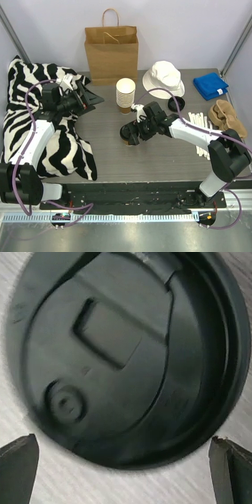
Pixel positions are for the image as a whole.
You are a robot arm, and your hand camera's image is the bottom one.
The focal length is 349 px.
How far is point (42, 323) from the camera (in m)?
0.114
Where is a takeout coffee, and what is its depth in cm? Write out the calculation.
Pixel: (126, 335)
Edges: (16, 283), (239, 394)
Span in pixels = sqrt((239 - 16)^2 + (394 - 283)^2) = 249 px
Actual span ≈ 8.1 cm
Distance = focal length * actual span / span in pixels = 349 * 8.1 / 249 = 11.4 cm
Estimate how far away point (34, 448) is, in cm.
14.8
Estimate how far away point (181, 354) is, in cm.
10.0
